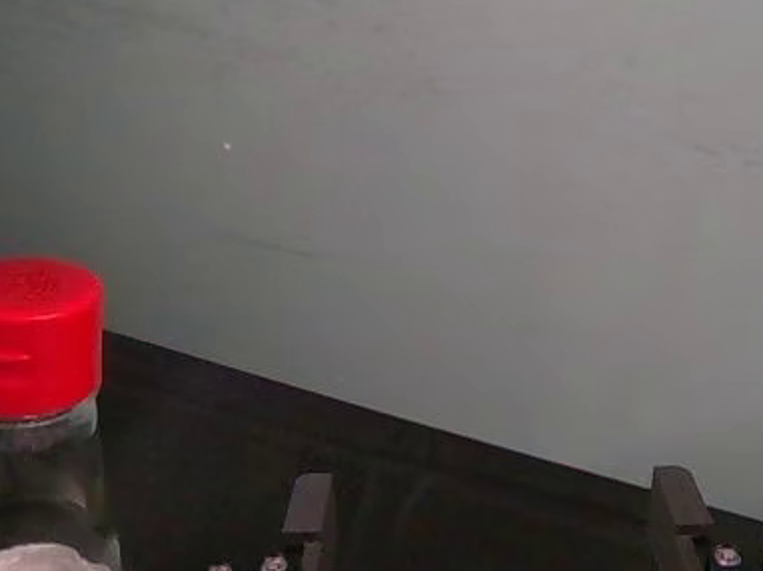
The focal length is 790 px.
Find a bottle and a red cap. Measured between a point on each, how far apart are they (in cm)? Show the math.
Bottle: at (20, 464), depth ≈ 16.1 cm
Red cap: at (20, 316), depth ≈ 14.7 cm
Difference across the image ≈ 3.3 cm
Depth difference = 16.1 − 14.7 = 1.4 cm
Total distance = √(difference across the image² + depth difference²) = √(3.3² + 1.4²) = 3.6 cm
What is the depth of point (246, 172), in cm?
76.1
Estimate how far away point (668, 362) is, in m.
0.722
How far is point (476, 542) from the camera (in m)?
0.361
